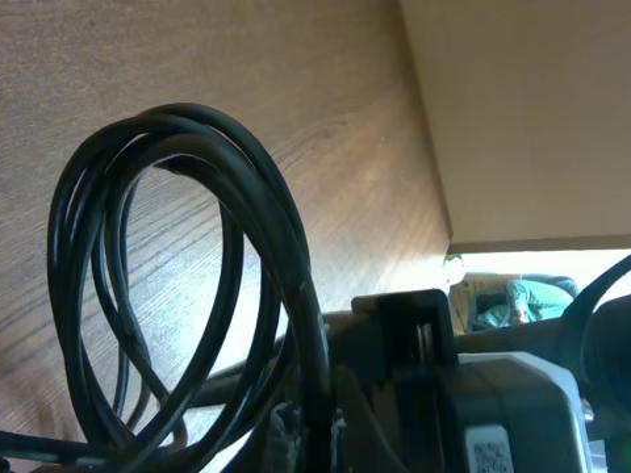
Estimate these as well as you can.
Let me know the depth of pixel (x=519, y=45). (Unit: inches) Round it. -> roughly 29 in
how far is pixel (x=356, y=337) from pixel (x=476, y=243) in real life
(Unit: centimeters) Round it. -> roughly 88 cm
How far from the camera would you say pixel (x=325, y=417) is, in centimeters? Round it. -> roughly 7 cm
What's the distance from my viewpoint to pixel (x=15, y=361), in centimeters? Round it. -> roughly 23 cm
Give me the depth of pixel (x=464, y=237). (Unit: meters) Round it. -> roughly 0.96 m
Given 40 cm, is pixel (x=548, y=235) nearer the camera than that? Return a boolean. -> false
